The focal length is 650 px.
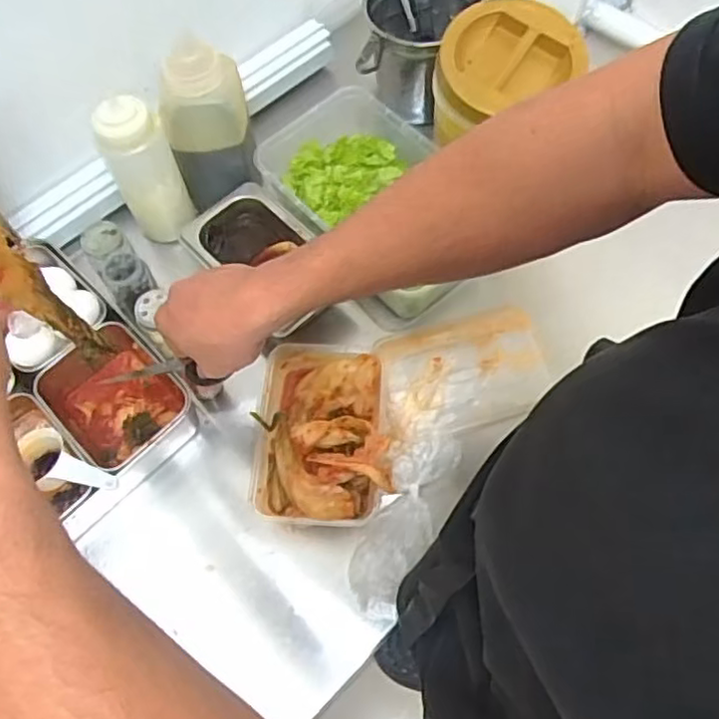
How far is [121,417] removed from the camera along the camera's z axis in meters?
0.63

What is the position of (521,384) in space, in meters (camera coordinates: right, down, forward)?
(0.160, 0.025, 0.650)

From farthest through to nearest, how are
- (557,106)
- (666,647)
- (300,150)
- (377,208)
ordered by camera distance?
1. (300,150)
2. (377,208)
3. (557,106)
4. (666,647)

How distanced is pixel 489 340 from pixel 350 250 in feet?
0.99

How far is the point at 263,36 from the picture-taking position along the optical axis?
0.81 meters

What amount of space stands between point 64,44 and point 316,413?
445 mm

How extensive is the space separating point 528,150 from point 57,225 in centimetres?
54.5

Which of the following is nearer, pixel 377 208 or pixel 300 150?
pixel 377 208

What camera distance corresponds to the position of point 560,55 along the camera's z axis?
636mm

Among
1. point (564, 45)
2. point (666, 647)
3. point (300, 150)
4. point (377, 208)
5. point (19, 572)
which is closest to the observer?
point (19, 572)

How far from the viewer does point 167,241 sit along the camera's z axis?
0.73 meters

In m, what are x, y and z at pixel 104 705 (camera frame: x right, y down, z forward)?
(-0.067, 0.090, 0.170)

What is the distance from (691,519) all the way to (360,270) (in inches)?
9.46

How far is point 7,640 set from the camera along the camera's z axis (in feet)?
0.55

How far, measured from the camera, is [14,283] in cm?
42.0

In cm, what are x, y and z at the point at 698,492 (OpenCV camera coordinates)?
(11.4, 4.5, 22.2)

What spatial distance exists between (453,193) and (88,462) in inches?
15.77

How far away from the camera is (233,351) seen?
0.46 m

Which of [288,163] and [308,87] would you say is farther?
[308,87]

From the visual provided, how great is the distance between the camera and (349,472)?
565 millimetres

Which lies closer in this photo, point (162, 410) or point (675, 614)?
point (675, 614)

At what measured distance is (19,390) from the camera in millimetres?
622

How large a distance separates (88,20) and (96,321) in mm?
300
